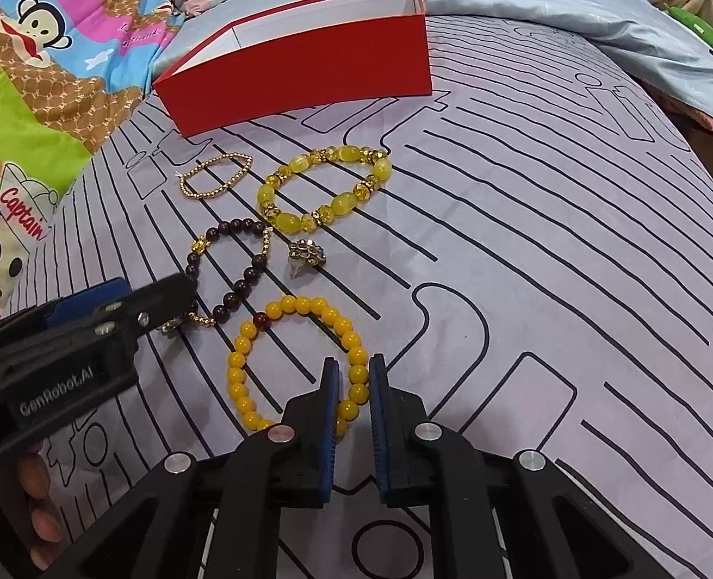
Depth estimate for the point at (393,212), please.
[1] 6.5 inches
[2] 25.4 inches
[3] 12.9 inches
1

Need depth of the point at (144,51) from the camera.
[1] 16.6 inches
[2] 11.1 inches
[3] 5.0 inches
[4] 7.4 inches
1

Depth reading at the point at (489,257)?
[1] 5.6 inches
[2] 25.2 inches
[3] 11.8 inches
1

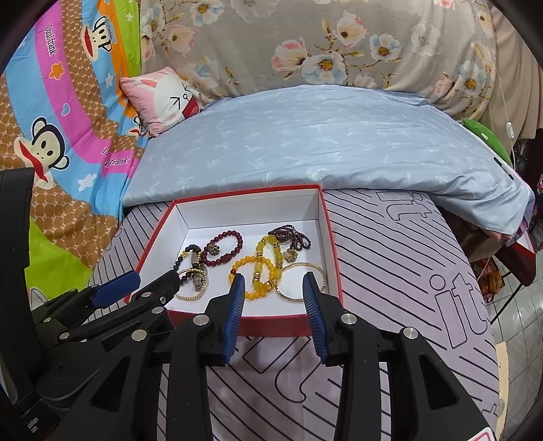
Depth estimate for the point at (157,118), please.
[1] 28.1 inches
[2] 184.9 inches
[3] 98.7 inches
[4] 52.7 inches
1

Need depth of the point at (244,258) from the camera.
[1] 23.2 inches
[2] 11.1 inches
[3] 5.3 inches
2

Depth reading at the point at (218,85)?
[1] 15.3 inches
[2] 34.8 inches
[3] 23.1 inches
2

